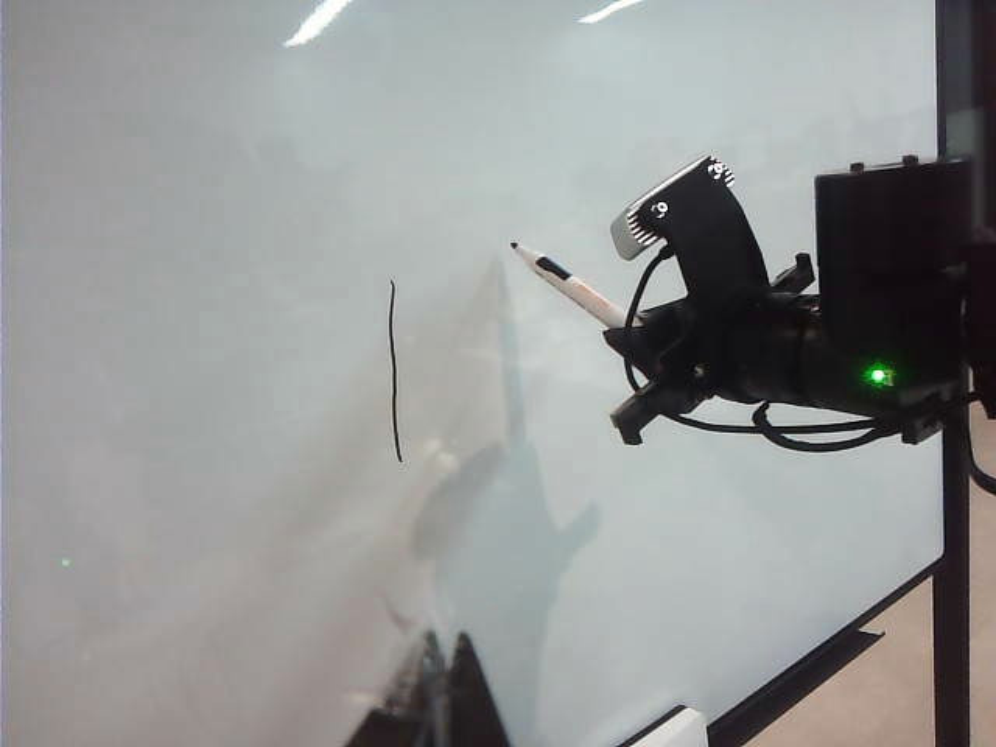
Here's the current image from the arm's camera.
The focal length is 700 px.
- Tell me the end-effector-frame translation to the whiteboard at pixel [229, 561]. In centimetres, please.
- Left 17.5 centimetres, then down 24.7 centimetres, then forward 27.6 centimetres.
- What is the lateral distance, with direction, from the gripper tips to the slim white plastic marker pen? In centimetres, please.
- Right 5.8 centimetres.
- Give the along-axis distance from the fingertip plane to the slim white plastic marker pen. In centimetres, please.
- 37.3 centimetres.
